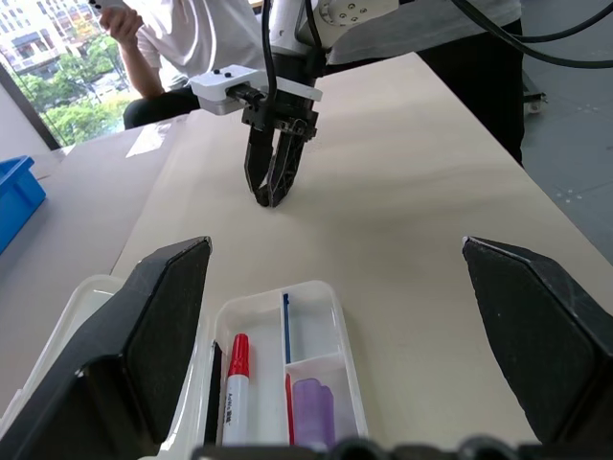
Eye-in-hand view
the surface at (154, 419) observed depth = 67 mm.
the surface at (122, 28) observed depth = 893 mm.
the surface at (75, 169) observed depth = 626 mm.
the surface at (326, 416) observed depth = 189 mm.
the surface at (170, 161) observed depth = 539 mm.
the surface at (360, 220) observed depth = 324 mm.
